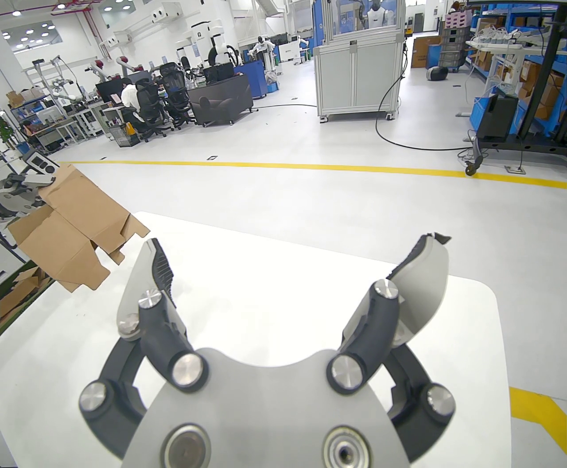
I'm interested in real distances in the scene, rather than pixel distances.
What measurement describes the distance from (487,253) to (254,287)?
4.211 ft

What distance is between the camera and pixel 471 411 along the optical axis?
0.779 ft

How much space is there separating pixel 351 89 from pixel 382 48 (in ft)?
1.69

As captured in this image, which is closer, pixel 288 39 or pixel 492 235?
pixel 492 235

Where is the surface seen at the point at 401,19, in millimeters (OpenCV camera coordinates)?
(1319, -2170, 2032)

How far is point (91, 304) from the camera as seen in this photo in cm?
49.2

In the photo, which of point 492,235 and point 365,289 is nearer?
point 365,289

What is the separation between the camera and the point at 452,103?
8.837 feet

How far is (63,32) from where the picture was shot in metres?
4.81

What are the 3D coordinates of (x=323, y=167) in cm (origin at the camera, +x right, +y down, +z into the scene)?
(43.6, -54.3, 199.4)

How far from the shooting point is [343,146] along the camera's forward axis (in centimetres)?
226.0

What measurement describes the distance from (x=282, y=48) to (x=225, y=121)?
371.1 cm

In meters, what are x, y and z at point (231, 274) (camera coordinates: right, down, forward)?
(-0.103, 0.114, 0.483)

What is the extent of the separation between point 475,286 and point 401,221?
3.476ft

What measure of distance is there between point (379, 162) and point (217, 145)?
2.11 meters

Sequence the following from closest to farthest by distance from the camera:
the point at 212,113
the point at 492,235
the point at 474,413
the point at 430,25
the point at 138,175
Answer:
the point at 474,413, the point at 492,235, the point at 138,175, the point at 212,113, the point at 430,25

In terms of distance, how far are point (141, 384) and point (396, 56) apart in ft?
10.74

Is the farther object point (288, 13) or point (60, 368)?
point (288, 13)

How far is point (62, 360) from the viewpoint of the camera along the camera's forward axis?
399 millimetres

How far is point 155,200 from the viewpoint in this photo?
2.10 m

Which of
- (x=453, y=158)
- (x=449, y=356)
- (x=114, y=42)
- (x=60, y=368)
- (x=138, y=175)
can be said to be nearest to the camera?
(x=449, y=356)

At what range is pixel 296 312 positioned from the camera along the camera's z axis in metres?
0.39

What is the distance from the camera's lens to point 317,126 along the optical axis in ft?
9.35
